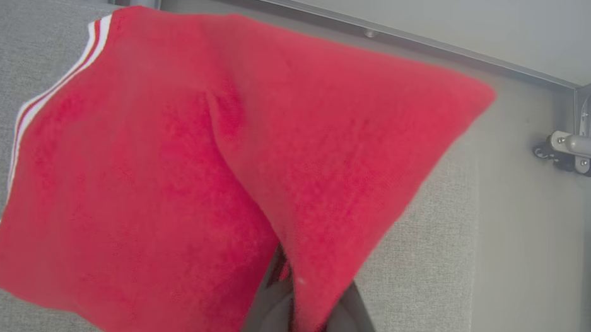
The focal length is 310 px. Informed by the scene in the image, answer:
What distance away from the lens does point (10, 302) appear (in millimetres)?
194

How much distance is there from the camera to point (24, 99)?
8.87 inches

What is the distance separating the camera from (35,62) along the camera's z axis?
0.773ft

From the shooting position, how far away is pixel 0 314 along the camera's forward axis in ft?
0.628

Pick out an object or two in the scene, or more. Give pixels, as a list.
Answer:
- garment (164,181)
- metal frame bracket (581,149)
